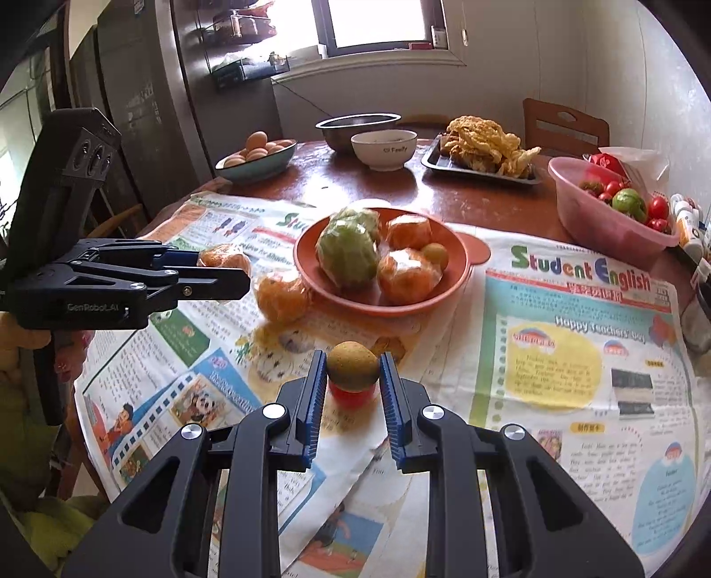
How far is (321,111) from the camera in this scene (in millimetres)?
1102

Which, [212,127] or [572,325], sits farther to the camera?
[212,127]

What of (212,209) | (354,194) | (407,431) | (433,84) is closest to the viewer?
(407,431)

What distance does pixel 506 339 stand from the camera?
172 mm

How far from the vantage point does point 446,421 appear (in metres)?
0.07

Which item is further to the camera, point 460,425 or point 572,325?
point 572,325

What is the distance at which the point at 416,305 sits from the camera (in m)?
0.17

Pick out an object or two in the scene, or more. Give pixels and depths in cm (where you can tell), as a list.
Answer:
- round wooden desk (489, 205): 31.4 cm
- steel basin (355, 129): 46.2 cm
- wooden chair (565, 126)
- small round brownish-yellow fruit (353, 365): 11.1 cm
- orange fruit plate (381, 262)
- tall fridge (133, 102)

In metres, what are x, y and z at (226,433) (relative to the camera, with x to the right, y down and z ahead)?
(-0.040, 0.045, 0.073)

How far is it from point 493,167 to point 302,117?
111.2 cm

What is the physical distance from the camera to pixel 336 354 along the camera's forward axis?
0.382 ft

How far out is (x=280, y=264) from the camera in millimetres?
268

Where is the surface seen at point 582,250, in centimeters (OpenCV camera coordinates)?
(23.9, -4.5, 20.6)

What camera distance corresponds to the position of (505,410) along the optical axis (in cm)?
13.6

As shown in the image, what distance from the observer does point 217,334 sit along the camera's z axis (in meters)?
0.21

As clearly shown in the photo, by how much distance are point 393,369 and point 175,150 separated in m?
1.02

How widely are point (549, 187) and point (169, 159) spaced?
1123 mm

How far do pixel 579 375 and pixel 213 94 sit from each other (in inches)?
46.35
